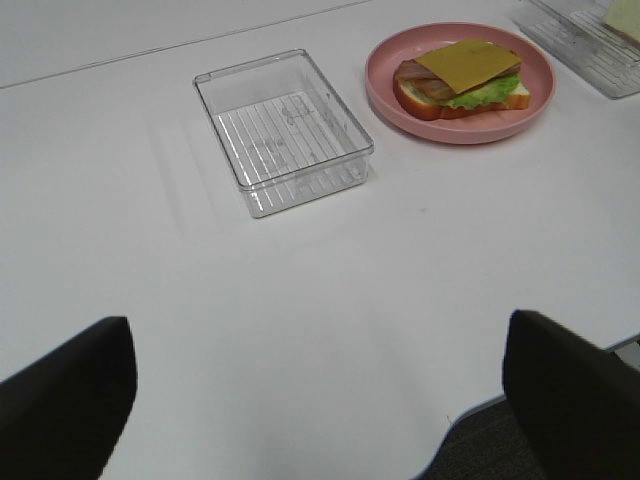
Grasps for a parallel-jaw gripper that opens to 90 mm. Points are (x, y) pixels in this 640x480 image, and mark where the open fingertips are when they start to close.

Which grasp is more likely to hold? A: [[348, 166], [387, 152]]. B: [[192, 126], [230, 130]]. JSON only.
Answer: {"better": "B", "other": "off_balance"}

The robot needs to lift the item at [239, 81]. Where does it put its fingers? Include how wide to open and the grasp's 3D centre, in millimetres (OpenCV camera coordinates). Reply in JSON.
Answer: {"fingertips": [[302, 106], [344, 94]], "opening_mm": 51, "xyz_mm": [6, -132, 552]}

